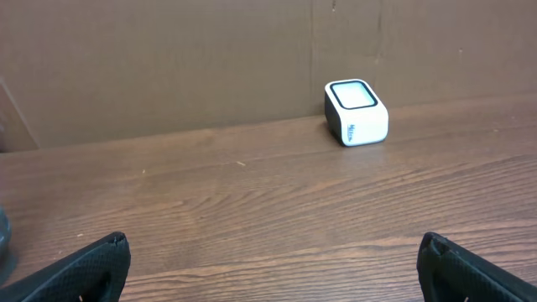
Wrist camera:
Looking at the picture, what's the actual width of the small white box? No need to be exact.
0.11 meters
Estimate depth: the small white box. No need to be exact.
0.49 meters
